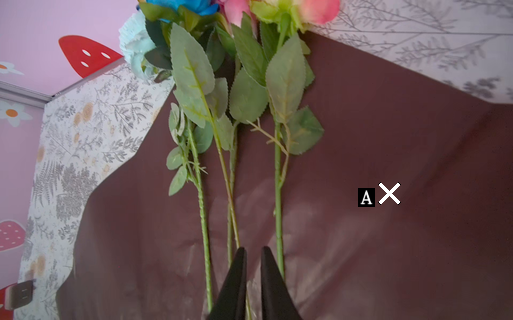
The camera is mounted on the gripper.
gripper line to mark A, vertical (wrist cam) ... 0.6 cm up
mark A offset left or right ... 9.9 cm right
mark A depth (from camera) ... 13.0 cm
